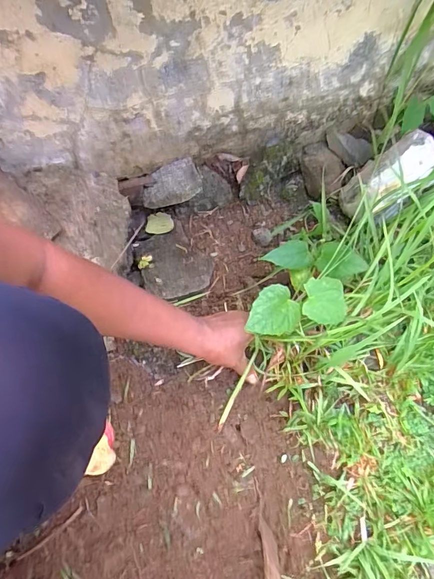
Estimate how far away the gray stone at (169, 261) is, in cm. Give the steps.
Edge pixels: (154, 235), (189, 295)
Real span ~ 11.3 cm
Span in the image = sqrt((189 - 154)**2 + (295 - 235)**2) = 69 px
Focal length ~ 390 px
Depth = focal length * real span / span in the image = 390 * 11.3 / 69 = 63.9 cm
